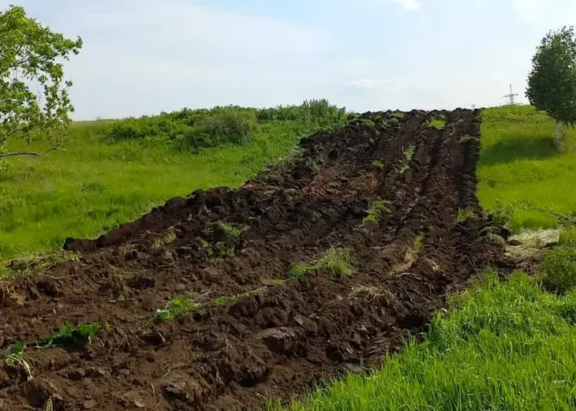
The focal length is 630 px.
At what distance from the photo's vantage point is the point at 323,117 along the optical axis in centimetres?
3622

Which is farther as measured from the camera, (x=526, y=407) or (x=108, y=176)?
(x=108, y=176)

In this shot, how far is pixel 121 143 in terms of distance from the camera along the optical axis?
2931 cm

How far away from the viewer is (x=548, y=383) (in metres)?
4.74

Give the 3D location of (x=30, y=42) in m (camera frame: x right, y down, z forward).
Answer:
(-4.71, -2.97, 11.54)

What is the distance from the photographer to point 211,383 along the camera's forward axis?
21.0 ft

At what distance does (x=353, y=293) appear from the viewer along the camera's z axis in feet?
30.2

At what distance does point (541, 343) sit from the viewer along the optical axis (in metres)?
5.96

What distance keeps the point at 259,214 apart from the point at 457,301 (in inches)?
286

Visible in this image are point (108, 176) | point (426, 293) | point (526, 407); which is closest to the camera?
point (526, 407)

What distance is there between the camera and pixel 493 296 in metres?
8.36

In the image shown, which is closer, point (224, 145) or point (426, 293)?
point (426, 293)

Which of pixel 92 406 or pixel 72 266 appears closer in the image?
pixel 92 406

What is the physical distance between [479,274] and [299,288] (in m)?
2.96

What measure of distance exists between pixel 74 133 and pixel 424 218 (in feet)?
73.6

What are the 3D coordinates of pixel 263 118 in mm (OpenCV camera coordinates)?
(-1422, -4965, 36153)

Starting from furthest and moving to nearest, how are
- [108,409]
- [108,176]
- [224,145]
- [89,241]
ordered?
1. [224,145]
2. [108,176]
3. [89,241]
4. [108,409]

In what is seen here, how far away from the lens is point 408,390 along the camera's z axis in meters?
5.01

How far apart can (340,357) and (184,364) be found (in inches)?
69.4

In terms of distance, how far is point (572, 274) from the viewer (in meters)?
8.70

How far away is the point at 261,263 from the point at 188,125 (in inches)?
868

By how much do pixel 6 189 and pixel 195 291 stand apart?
9.91 meters

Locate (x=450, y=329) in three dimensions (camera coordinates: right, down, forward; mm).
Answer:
(1800, 1369, 6985)
